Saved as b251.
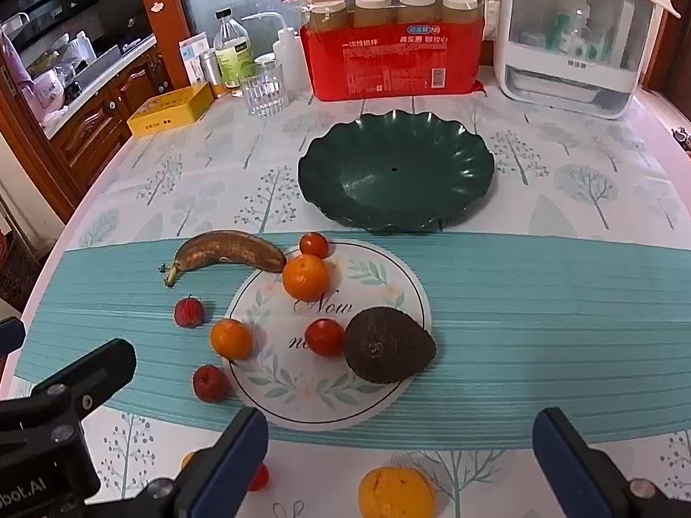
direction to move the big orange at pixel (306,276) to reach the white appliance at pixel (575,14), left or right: right
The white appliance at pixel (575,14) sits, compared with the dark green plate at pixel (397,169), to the right in the photo.
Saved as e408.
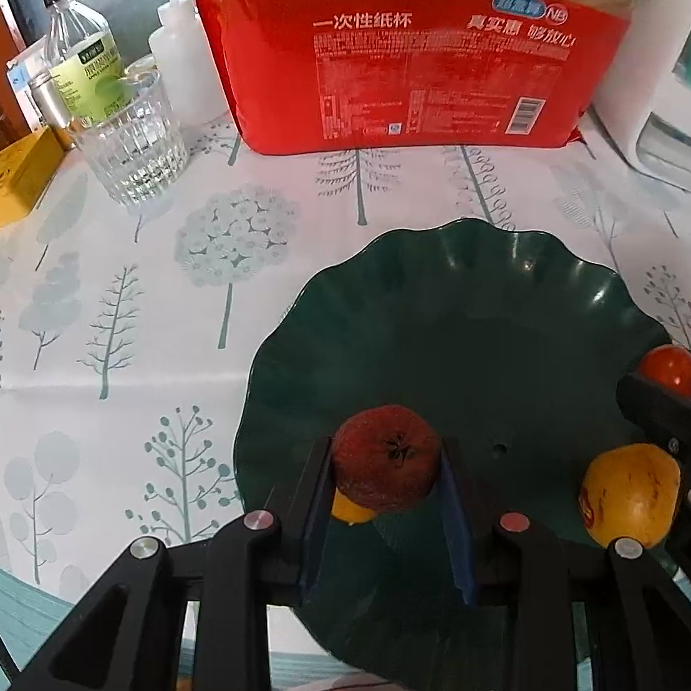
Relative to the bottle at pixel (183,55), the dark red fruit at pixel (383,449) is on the right in the image.
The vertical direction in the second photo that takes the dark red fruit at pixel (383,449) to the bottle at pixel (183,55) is up.
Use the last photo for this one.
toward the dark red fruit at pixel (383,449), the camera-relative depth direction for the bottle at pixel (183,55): closer
